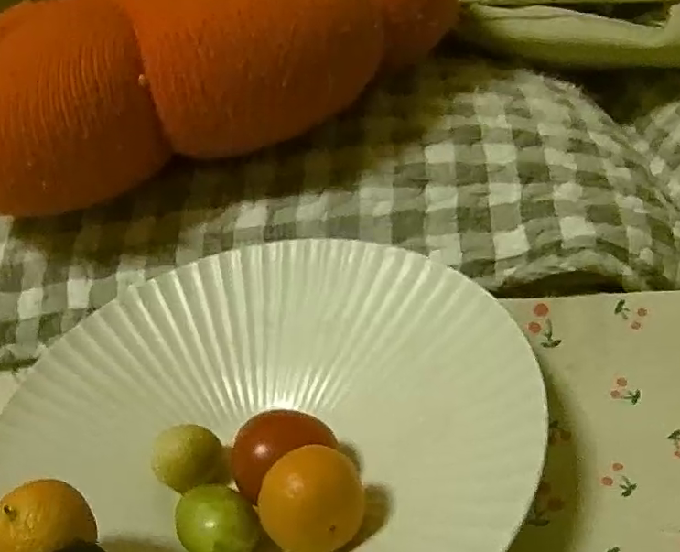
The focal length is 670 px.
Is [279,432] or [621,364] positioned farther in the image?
[621,364]

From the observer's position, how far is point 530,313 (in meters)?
0.282

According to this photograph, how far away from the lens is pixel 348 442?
0.259 meters

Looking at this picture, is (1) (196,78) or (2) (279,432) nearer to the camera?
(2) (279,432)

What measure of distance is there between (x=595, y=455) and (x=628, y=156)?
198mm

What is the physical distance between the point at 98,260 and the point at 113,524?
159mm

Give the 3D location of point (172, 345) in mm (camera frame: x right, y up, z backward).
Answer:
(-75, -30, -301)

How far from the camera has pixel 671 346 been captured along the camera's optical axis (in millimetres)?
259

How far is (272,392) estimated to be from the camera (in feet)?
0.939

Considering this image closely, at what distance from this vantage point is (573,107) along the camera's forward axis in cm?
39.7

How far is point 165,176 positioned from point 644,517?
298 mm

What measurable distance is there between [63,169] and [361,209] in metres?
0.148

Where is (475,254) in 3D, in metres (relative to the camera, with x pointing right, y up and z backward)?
(0.060, 0.011, -0.302)

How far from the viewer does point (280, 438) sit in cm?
23.0

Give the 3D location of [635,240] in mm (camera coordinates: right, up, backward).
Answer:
(133, 21, -290)

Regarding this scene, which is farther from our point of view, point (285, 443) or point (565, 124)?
point (565, 124)

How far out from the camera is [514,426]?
8.34 inches

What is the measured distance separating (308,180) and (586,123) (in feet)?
0.553

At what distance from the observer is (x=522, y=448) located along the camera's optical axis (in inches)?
8.01

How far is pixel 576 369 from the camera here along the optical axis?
10.50 inches

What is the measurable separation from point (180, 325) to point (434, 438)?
0.434 ft

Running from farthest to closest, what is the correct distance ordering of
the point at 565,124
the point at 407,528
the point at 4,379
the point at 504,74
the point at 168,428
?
the point at 504,74 → the point at 565,124 → the point at 4,379 → the point at 168,428 → the point at 407,528

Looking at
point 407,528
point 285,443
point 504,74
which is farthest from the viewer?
point 504,74
